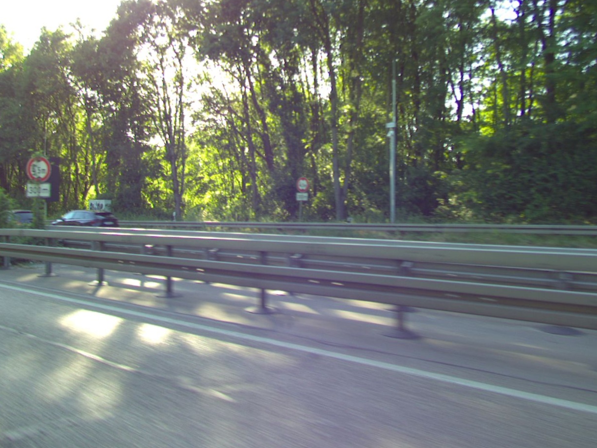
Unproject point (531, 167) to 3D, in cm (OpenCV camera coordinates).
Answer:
(937, -232, 2162)

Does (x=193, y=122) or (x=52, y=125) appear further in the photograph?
(x=52, y=125)

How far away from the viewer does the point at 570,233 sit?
60.7ft

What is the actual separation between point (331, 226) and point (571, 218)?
11477 millimetres

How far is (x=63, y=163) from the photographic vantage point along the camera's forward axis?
42105 mm

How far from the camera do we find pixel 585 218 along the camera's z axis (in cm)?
2111

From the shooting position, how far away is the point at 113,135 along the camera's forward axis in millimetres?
38071

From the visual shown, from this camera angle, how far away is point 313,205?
30.3 metres

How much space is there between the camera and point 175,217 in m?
35.9

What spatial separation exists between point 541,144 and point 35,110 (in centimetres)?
4493

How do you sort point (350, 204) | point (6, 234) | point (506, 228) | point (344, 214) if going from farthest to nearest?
1. point (350, 204)
2. point (344, 214)
3. point (506, 228)
4. point (6, 234)

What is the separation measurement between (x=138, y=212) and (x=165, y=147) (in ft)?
26.1

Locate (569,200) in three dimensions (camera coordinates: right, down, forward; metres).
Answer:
(10.27, -0.92, 20.65)

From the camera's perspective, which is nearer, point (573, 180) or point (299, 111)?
point (573, 180)

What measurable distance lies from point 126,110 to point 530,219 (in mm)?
33615

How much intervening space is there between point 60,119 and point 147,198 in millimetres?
11219

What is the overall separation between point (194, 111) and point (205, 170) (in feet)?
31.2

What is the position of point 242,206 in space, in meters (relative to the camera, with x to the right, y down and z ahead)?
(-4.27, -1.27, 36.42)

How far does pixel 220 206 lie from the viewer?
38.9m

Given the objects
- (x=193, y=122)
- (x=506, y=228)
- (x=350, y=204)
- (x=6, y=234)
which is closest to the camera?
(x=6, y=234)

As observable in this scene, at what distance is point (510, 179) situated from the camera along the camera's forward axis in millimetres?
22052

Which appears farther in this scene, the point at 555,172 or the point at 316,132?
the point at 316,132

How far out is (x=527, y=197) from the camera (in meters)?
21.7
